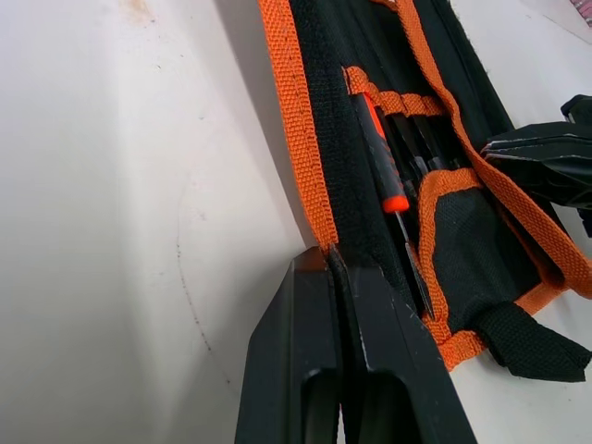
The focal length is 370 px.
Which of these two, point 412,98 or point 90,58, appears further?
point 412,98

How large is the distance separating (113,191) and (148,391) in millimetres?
44

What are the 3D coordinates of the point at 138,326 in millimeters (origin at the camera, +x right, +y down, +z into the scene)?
(-33, 23, 77)

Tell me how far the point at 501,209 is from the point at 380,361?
0.412 ft

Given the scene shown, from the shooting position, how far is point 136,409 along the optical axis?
7.1 cm

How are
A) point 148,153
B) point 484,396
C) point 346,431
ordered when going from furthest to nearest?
point 484,396, point 148,153, point 346,431

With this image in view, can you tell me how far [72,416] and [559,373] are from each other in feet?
0.459

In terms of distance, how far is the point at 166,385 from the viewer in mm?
75

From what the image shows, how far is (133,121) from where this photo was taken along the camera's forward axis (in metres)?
0.091

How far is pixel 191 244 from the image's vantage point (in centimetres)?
8.8

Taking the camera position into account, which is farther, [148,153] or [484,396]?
[484,396]

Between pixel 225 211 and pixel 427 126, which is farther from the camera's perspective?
pixel 427 126

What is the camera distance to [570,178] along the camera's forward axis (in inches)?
5.72

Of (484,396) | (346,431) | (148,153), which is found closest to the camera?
(346,431)

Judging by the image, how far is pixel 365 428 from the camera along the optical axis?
0.203ft

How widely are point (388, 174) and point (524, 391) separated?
10.0cm

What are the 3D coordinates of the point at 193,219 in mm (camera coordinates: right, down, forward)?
(-25, 0, 91)

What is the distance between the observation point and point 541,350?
4.63 inches

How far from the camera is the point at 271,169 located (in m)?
0.109

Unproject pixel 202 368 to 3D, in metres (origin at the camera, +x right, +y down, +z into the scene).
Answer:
(-0.020, 0.033, 0.080)

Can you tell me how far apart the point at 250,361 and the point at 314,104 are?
0.237 feet

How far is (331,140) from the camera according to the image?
4.08 inches

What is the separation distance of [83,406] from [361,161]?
87 millimetres
